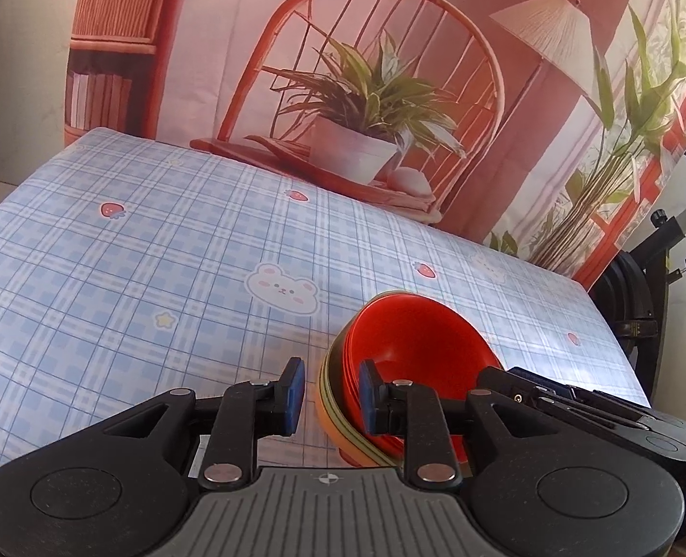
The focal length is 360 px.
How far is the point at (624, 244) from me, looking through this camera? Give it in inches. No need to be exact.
approx. 31 in
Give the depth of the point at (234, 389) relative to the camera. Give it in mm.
approx. 92 mm
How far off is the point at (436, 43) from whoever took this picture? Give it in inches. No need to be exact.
approx. 17 in
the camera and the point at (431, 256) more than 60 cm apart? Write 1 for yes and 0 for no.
0
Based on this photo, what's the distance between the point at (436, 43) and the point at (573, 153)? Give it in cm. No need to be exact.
approx. 35 cm
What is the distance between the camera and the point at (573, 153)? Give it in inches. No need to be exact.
approx. 22 in
